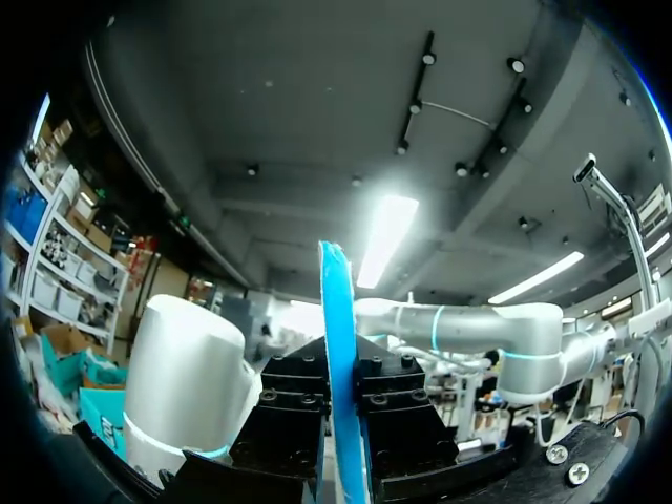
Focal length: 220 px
The camera's distance to the spot at 202,168 comes out to 2.56 m.
The spot at 343,143 lies at roughly 2.17 m from the camera.
The range from the camera to the spot at 295,69 is 1.44 m.
In this image, the spot at 401,257 is behind the spot at 492,126 by roughly 2.27 m.
The spot at 205,259 appears at a camera distance of 4.35 m.
In this image, the depth of the spot at 311,298 is roughly 4.84 m.
